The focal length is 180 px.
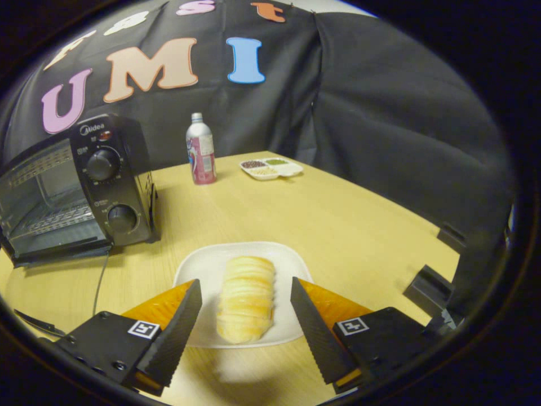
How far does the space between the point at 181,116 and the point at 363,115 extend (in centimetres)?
70.4

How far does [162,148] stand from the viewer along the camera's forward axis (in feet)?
1.811

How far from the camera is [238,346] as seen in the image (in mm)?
102

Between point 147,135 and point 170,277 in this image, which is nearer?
point 170,277

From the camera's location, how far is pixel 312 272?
201 mm

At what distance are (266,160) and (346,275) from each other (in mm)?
467

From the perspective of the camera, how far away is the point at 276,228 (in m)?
0.283

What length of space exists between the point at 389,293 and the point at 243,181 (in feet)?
1.349

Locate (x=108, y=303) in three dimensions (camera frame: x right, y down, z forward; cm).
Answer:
(-17.5, 12.8, 11.1)

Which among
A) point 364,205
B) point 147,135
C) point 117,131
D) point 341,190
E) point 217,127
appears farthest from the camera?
point 217,127

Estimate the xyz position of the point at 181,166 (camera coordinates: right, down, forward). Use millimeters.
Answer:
(-309, -153, 582)

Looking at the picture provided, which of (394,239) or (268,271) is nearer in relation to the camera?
(268,271)

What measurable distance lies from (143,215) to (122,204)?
3.1 cm

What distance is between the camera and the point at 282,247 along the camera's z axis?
0.213 m

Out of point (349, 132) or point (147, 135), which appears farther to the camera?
point (349, 132)

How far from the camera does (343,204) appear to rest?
0.364m

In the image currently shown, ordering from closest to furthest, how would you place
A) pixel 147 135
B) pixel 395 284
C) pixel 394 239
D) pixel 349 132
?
pixel 395 284, pixel 394 239, pixel 147 135, pixel 349 132

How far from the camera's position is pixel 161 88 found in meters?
0.431

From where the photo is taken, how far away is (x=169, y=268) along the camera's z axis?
0.186m

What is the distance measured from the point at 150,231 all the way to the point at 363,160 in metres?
0.785

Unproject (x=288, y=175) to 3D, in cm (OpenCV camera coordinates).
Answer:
(4.7, -8.2, 46.8)

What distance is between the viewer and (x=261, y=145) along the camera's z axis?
751 mm

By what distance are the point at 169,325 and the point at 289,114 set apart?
2.838ft
